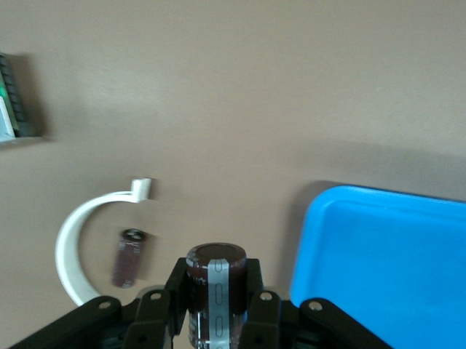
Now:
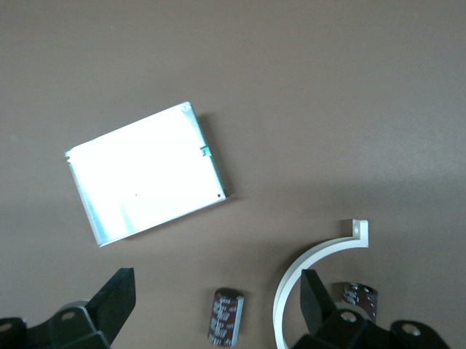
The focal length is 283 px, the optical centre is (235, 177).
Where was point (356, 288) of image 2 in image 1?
[131, 235]
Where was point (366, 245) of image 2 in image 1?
[136, 200]
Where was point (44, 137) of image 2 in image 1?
out of view
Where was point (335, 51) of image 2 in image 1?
[150, 10]
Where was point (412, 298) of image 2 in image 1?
[185, 252]
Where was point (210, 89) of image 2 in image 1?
[27, 26]
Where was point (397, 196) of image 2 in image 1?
[186, 165]
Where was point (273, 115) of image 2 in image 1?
[85, 66]
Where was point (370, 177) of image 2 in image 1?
[165, 142]
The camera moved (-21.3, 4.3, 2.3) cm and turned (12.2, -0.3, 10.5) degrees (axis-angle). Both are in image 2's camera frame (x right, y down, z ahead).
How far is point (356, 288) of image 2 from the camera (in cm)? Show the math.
Same point in image 1: (131, 235)
Lens distortion: small
With the camera's turn undone = (131, 235) rotated by (-12.2, 0.3, -10.5) degrees = (144, 321)
Disparity in x = 144 - 356 = -212 px
Pixels from centre = 144 - 235 = -91 px
Depth = (focal length · move right - pixels from centre · move ahead) / disparity = (283 · (-21.3) - (-91) · 2.3) / (-212) = (-6027.9 - (-209.3)) / (-212) = -5818.6 / (-212) = 27.4 cm
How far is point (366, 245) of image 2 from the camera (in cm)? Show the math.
Same point in image 1: (136, 200)
Lens distortion: small
With the camera's turn undone = (136, 200) rotated by (-12.2, 0.3, -10.5) degrees = (145, 281)
Disparity in x = 145 - 366 = -221 px
Pixels from centre = 145 - 235 = -90 px
Depth = (focal length · move right - pixels from centre · move ahead) / disparity = (283 · (-21.3) - (-90) · 2.3) / (-221) = (-6027.9 - (-207)) / (-221) = -5820.9 / (-221) = 26.3 cm
